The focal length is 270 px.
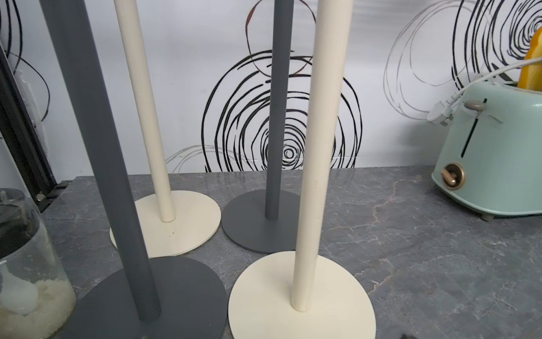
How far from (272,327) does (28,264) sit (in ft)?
0.651

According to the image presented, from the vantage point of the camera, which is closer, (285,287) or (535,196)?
(285,287)

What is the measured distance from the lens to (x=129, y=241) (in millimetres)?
197

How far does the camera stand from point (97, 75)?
0.156m

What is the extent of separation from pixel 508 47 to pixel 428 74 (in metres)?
0.156

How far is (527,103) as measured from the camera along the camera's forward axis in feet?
1.077

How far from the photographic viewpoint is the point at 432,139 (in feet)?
1.899

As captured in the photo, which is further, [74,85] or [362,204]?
[362,204]

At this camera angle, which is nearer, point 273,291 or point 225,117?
point 273,291

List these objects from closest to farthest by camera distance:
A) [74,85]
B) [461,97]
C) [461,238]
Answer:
[74,85] < [461,238] < [461,97]

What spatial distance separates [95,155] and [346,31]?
0.161 m

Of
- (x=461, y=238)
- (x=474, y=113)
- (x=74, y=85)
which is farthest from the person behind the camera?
(x=474, y=113)

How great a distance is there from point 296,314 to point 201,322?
8.7 cm

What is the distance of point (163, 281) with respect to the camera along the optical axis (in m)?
0.270

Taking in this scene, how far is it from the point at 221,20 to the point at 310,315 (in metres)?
0.413

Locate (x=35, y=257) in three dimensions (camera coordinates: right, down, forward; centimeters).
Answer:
(-18.0, 6.4, 20.2)

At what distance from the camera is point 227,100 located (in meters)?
0.488

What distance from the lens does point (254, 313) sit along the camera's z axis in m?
0.243

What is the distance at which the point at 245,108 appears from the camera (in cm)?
49.8

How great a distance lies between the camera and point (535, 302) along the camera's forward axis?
0.267 metres

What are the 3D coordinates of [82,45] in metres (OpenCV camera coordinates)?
(-0.099, -0.060, 0.147)

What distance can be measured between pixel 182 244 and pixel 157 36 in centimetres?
30.6

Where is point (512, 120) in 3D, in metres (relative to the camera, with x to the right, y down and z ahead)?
(0.299, -0.056, 0.337)
